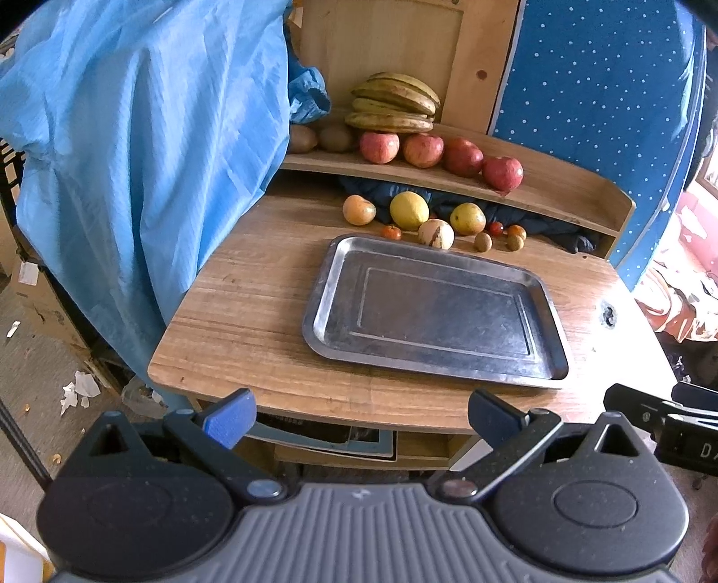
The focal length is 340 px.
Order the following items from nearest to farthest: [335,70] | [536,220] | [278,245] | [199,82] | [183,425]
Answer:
1. [183,425]
2. [199,82]
3. [278,245]
4. [335,70]
5. [536,220]

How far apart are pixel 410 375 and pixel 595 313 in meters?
0.330

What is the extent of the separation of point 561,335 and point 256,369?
1.141 feet

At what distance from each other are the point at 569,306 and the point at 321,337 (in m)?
0.355

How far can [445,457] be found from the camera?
0.395 meters

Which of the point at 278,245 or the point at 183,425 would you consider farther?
the point at 278,245

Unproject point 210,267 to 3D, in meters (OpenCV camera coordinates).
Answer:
(-0.188, -0.053, 0.379)

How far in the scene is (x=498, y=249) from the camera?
1.616 feet

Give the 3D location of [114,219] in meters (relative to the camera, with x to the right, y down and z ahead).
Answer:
(-0.283, -0.104, 0.291)

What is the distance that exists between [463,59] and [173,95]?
44.9 centimetres

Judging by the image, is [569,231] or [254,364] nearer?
[254,364]

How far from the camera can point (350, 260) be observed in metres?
0.419

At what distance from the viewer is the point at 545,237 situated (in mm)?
549

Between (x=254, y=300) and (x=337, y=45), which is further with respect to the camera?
(x=337, y=45)

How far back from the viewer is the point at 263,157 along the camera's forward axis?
1.361ft

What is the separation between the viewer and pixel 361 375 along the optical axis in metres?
0.304

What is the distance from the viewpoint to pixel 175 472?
58 millimetres

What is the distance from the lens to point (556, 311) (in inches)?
15.16

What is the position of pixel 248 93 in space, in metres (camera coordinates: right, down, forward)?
(-0.162, -0.309, 0.378)

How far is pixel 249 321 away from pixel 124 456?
0.278 meters

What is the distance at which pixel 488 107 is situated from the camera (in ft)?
1.568

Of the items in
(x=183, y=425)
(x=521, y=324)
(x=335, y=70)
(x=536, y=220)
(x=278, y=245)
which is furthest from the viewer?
(x=536, y=220)

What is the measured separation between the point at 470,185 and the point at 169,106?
1.463 feet
